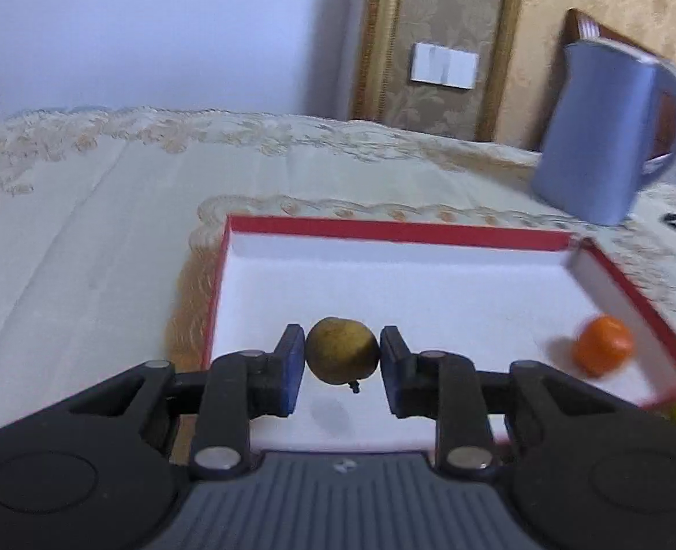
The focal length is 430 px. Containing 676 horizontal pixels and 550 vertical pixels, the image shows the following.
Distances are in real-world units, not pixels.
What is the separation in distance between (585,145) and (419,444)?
44.1cm

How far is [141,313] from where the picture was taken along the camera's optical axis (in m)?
0.254

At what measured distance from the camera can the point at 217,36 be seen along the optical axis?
79.2 centimetres

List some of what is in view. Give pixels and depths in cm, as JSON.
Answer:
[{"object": "orange", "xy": [602, 345], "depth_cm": 24.4}, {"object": "small brown round fruit", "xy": [342, 350], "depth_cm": 13.6}, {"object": "red box", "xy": [403, 229], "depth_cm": 32.8}]

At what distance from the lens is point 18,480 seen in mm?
47

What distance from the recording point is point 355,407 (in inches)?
8.65

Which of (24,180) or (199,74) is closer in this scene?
(24,180)

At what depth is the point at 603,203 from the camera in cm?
47.1

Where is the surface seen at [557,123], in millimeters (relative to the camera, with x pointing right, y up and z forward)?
(293, 194, 492)

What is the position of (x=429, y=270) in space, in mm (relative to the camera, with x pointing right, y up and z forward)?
(72, 3, 336)

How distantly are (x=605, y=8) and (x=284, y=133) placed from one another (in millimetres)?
1170

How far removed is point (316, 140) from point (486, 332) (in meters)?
0.393

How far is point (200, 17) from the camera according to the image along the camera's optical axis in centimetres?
75.5

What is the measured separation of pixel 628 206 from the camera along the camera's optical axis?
48.0 centimetres

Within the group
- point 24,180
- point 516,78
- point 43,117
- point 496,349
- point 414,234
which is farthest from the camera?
point 516,78

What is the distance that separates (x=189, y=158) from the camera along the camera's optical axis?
463mm

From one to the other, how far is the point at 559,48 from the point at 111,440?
4.375 feet

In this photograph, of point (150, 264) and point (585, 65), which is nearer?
point (150, 264)
